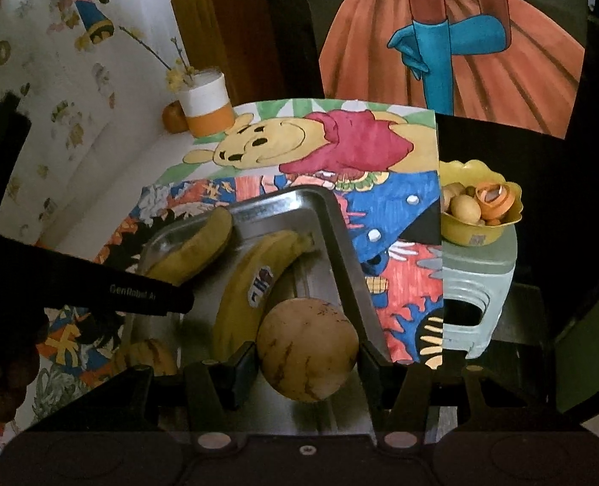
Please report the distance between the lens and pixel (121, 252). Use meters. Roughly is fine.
0.33 meters
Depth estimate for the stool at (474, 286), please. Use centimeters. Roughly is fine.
59 centimeters
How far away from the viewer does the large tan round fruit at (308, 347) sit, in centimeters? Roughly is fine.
12 centimeters
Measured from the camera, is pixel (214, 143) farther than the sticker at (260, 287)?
yes
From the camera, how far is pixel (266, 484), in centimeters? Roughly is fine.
4 centimeters
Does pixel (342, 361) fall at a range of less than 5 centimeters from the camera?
no
